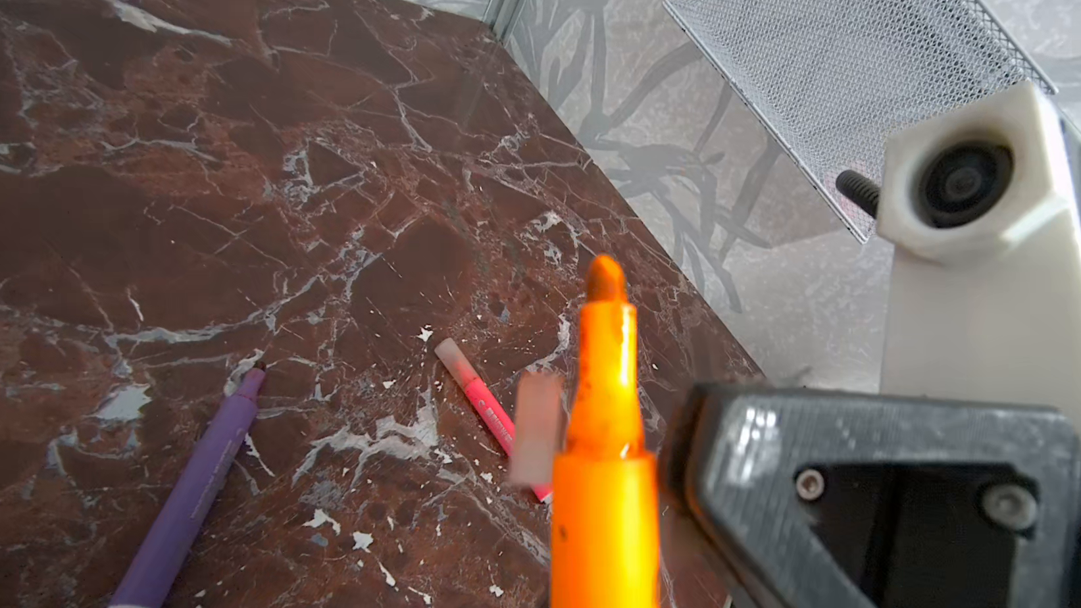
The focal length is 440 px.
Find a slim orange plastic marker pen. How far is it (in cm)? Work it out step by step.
Location: (606, 554)
Edges: (552, 510), (656, 510)
Size in pixels = 656 − 552 = 104 px
Real size ≈ 1.4 cm
Depth = focal length × real size / size in pixels = 440 × 1.4 / 104 = 5.9 cm
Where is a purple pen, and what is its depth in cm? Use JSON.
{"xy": [137, 600], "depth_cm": 17.4}
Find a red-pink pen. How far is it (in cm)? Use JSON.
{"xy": [466, 376], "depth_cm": 32.0}
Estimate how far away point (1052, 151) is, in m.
0.10
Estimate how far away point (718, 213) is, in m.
0.66
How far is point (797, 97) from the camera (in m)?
0.54
